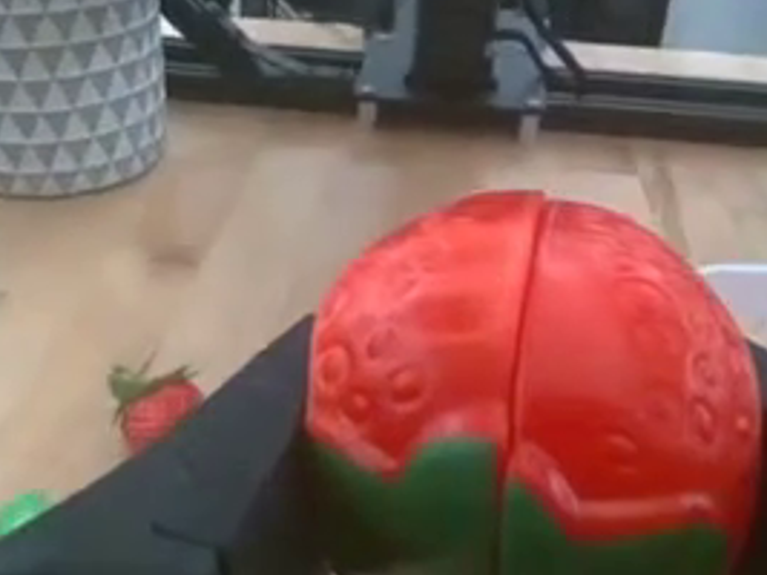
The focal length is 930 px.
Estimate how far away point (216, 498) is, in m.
0.064
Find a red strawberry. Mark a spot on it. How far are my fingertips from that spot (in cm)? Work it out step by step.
Where the fingertips would meet: pixel (492, 376), depth ≈ 10.9 cm
Red strawberry: pixel (159, 398), depth ≈ 33.5 cm
Forward = object depth − fingertip depth = 33.5 − 10.9 = 22.6 cm
Right of the fingertips ≈ -9.8 cm
Down from the fingertips ≈ 4.6 cm
Distance = √(forward² + right² + down²) = √(22.6² + (-9.8)² + 4.6²) = 25.1 cm
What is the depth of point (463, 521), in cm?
7.4
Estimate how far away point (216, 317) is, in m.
0.425
